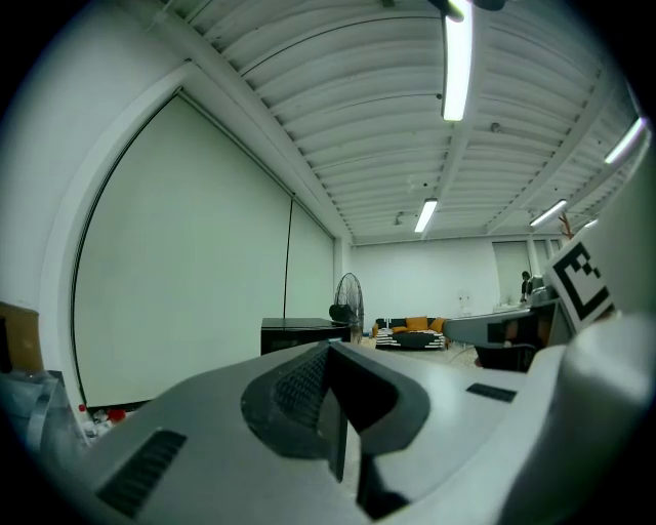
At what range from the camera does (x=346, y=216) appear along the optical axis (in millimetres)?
3348

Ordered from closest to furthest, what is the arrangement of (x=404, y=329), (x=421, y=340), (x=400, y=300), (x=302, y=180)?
(x=302, y=180), (x=421, y=340), (x=404, y=329), (x=400, y=300)

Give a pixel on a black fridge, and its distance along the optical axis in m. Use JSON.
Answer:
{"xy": [298, 333], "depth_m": 0.612}

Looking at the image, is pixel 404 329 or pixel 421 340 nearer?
pixel 421 340

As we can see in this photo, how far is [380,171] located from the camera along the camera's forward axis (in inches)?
78.74

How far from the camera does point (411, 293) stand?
3.667 m

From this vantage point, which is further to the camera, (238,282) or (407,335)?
(407,335)

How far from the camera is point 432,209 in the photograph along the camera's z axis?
6.925 feet

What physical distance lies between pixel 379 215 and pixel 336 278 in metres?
1.690

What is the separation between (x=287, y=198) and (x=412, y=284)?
11.699 ft

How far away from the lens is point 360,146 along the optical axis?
5.319ft

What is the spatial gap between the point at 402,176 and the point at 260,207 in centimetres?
205.8

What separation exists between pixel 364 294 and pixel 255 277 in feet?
10.856

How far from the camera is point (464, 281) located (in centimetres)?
317.5

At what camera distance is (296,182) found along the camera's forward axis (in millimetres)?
1911

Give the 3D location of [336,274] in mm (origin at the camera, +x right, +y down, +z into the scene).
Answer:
(245, 225, 3485)

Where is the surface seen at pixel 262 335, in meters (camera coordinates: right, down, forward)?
(-0.259, 0.295, 0.581)

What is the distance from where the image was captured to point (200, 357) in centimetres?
79.0
